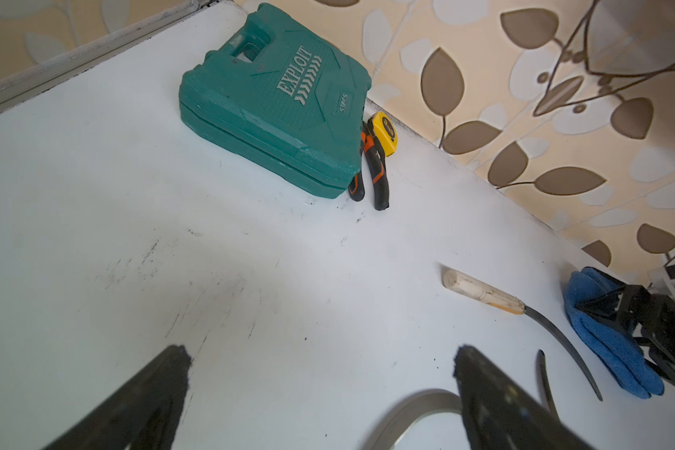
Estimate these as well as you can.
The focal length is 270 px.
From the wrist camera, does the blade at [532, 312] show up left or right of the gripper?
right
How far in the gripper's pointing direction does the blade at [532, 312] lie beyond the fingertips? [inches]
8.9
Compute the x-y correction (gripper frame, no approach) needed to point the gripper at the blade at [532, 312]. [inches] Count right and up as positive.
(12.1, -8.7)
